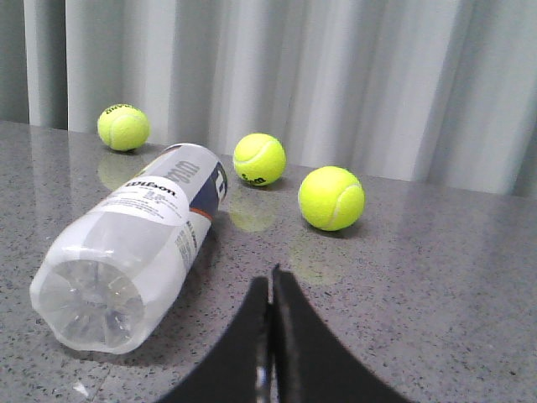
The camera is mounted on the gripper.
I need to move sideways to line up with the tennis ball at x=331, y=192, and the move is 0.058 meters to the right.
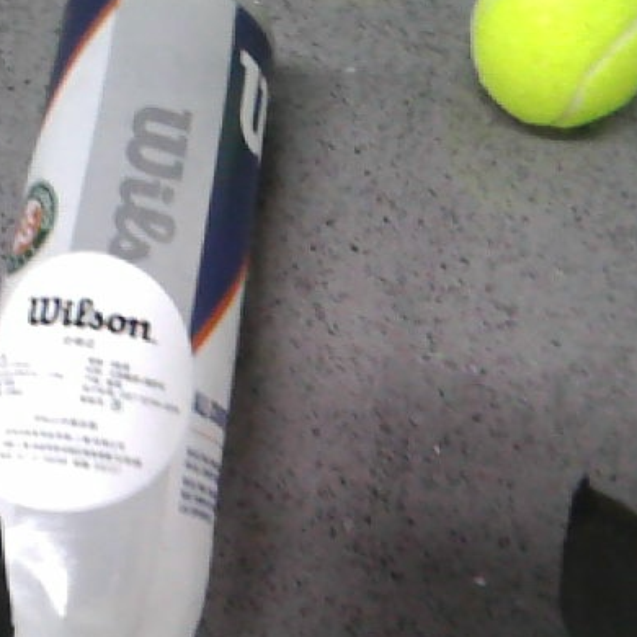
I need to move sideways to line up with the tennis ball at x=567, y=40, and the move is 0.096 meters to the right.
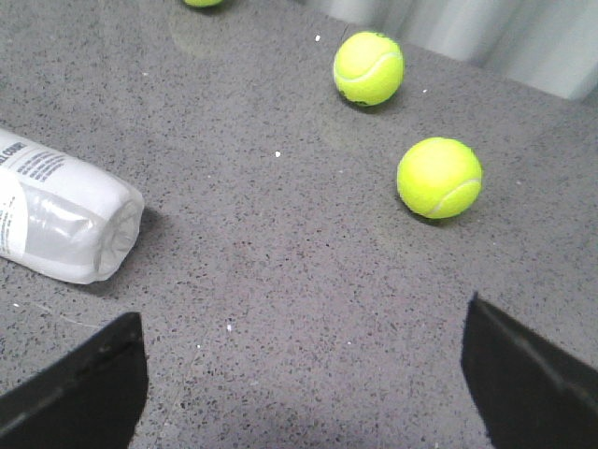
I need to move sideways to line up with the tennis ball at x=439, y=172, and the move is 0.107 meters to the right.
